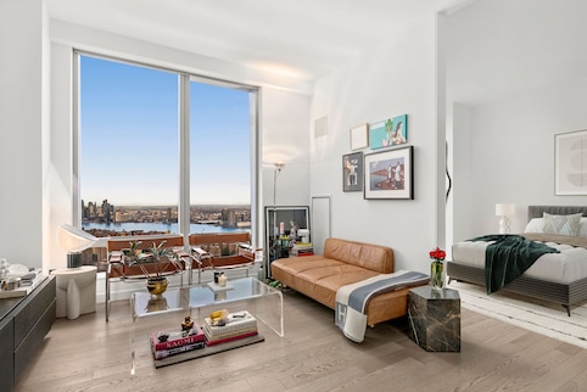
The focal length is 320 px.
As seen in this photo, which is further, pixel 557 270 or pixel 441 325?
pixel 557 270

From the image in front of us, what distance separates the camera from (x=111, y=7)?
357 centimetres

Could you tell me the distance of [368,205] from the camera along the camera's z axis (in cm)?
420

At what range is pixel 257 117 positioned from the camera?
5.13 metres

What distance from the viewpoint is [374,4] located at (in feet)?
10.8

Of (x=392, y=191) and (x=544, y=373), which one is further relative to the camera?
(x=392, y=191)

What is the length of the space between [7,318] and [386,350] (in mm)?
2553

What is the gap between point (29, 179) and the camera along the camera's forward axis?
336 cm

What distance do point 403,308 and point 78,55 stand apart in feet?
15.1

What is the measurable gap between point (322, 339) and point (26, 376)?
2109 mm

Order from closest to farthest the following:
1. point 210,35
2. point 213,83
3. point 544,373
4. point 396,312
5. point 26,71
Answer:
point 544,373
point 396,312
point 26,71
point 210,35
point 213,83

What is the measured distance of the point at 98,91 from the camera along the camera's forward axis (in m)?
4.26

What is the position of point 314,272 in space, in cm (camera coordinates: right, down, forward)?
(26, 87, 364)

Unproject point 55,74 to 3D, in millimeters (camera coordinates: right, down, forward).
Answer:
(-2663, -1361, 3918)

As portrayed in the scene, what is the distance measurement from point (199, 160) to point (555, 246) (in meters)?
4.84

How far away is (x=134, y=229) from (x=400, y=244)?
131 inches

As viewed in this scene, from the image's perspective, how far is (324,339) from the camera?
109 inches

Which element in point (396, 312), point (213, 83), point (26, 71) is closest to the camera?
point (396, 312)

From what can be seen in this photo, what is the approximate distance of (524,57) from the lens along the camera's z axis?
4285 millimetres

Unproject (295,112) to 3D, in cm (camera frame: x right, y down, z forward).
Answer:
(6, -135, 534)

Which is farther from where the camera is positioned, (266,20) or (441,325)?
(266,20)

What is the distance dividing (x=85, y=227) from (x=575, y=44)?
6463mm

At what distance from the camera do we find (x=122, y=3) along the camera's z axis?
3472 mm
